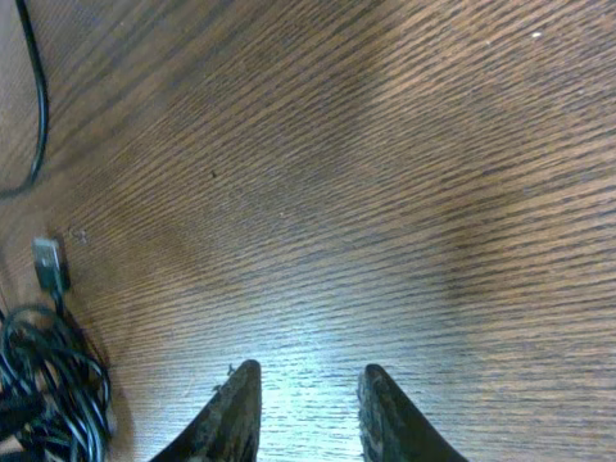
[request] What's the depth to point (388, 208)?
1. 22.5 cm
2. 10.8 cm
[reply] 2
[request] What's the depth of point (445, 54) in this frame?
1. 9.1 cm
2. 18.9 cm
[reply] 1
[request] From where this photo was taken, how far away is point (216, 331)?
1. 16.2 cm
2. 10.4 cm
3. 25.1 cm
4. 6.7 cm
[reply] 1
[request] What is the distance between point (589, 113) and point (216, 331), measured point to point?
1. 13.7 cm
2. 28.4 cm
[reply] 1
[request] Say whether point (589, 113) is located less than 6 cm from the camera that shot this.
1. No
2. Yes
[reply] 1
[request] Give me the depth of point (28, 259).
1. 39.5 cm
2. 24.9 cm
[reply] 2
